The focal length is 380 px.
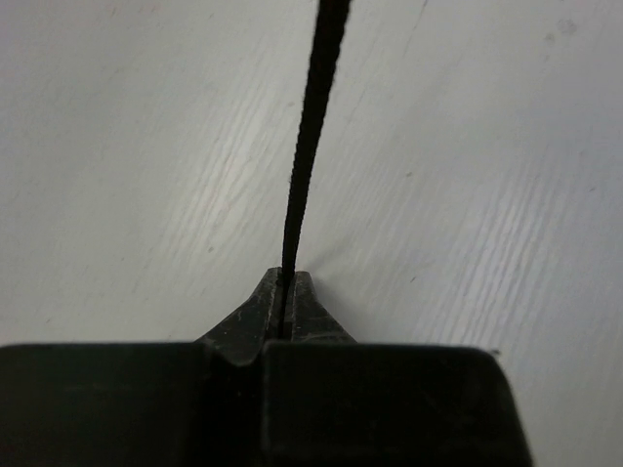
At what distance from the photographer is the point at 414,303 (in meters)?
0.14

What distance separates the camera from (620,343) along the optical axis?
13.3 centimetres

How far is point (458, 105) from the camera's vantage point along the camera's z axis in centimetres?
15.4

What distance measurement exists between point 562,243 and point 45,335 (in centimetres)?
21.5

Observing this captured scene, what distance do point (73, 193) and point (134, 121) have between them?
0.04 m

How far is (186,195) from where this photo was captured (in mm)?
166

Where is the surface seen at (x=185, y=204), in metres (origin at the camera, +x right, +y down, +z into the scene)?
(-0.055, -0.012, 0.165)

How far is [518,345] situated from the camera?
137 mm

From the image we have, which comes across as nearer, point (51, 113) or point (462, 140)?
point (462, 140)

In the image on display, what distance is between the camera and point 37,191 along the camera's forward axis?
17.7 cm

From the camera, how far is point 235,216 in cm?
16.1

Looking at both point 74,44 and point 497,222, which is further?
point 74,44

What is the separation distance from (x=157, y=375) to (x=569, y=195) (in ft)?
0.52

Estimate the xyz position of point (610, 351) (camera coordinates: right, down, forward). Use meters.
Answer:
(0.103, 0.041, 0.133)

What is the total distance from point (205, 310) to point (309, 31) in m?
0.13

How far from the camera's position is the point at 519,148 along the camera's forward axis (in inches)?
5.82

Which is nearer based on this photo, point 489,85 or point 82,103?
point 489,85
